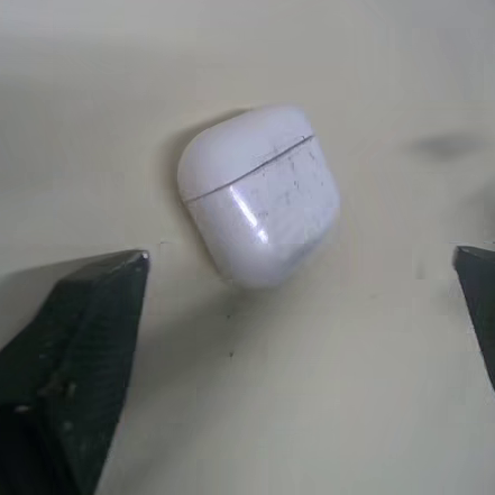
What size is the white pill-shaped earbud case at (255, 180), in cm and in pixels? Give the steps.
Actual size: about 4.1 cm
Edges: (226, 121), (298, 266)
Size in the image = sqrt((298 - 226)^2 + (266 - 121)^2) = 162 px
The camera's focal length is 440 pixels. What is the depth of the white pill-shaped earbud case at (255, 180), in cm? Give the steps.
Distance = focal length * actual size / size in the image = 440 * 4.1 / 162 = 11.1 cm
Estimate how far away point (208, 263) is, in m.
0.113
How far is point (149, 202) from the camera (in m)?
0.103
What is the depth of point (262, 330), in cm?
12.1
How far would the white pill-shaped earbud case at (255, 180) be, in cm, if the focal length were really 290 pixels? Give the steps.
Distance = focal length * actual size / size in the image = 290 * 4.1 / 162 = 7.3 cm
